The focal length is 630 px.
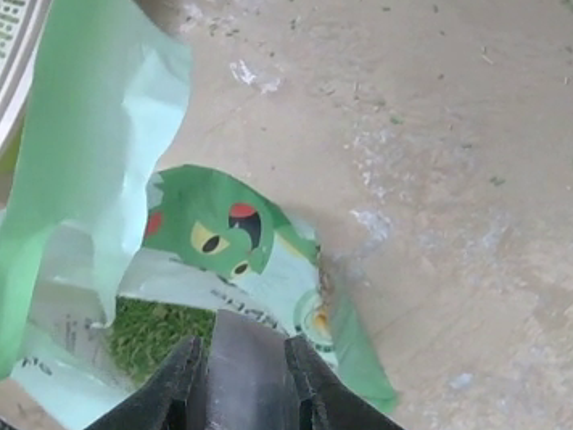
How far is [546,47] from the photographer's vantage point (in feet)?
1.481

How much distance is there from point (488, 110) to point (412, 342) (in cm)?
17.0

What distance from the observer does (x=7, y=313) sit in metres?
0.223

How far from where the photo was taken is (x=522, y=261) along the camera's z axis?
1.435 feet

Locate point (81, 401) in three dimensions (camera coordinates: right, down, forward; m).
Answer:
(-0.093, 0.084, 0.273)

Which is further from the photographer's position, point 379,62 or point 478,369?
point 379,62

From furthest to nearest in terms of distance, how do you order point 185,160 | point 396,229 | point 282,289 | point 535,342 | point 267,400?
point 185,160 > point 396,229 > point 535,342 > point 282,289 > point 267,400

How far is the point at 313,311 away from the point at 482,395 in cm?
14.5

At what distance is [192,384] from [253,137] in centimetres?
40.6

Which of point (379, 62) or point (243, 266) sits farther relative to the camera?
point (379, 62)

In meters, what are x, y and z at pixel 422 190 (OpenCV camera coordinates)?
(0.096, -0.016, 0.462)

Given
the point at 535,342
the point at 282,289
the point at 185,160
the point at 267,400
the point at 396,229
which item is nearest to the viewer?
the point at 267,400

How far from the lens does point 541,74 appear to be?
0.450 meters

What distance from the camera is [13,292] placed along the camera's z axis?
21.9cm

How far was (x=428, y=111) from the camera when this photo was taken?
0.468 m

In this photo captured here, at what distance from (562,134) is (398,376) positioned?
199 mm

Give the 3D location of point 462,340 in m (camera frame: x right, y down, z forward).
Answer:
(0.122, 0.088, 0.441)

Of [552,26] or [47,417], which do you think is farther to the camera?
[47,417]

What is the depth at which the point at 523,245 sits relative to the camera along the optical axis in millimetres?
438

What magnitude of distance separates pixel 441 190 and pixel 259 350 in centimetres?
35.2

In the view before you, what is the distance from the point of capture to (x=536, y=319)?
1.410 ft

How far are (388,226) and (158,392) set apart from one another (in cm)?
37.7

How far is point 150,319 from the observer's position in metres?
0.425
